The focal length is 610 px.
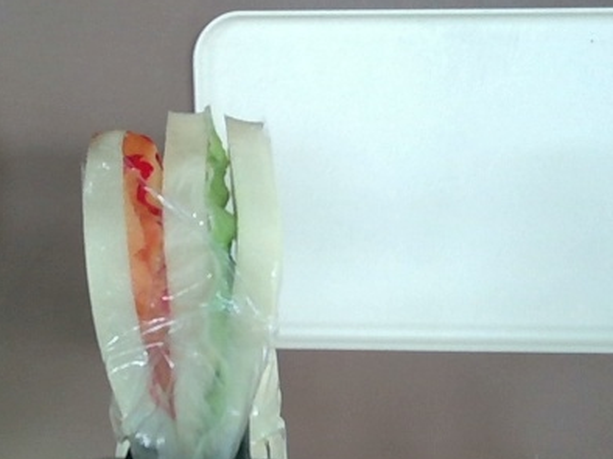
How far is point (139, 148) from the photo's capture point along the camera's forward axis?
164 mm

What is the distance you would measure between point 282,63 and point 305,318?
0.678ft

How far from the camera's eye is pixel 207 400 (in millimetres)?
130

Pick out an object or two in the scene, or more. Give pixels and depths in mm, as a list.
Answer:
- sandwich (185, 279): 143 mm

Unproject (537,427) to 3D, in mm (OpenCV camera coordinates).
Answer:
(201, 174, 550)

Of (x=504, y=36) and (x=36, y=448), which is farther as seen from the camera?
(x=36, y=448)

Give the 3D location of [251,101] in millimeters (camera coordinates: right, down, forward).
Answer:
(-42, -95, 450)

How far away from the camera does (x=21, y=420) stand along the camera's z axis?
53.3 cm

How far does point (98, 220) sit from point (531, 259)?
41.9 cm

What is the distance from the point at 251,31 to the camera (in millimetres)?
434

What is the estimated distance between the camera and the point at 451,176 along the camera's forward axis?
0.476 meters

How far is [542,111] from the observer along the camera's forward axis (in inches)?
18.22

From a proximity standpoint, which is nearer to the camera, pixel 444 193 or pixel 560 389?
pixel 444 193

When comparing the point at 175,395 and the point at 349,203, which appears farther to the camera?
the point at 349,203

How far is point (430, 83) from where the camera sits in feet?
1.486

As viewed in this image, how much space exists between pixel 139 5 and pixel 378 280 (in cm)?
28.1

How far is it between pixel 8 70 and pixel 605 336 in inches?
20.59

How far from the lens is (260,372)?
0.459ft
